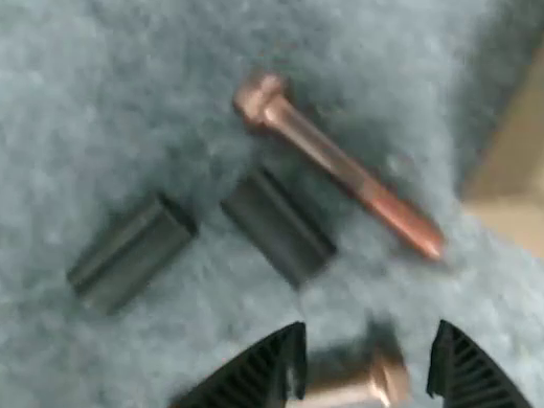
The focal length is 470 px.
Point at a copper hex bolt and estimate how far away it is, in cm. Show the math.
Location: (264, 107)
Edge pixels: (244, 81), (429, 258)
Apparent size = sqrt((429 - 244)^2 + (258 - 81)^2) = 256 px
True size ≈ 7.8 cm
Distance from the camera = focal length * true size / apparent size = 470 * 7.8 / 256 = 14.3 cm
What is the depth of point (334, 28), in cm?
14.9
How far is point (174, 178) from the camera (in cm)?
14.5
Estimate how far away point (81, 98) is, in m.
0.142
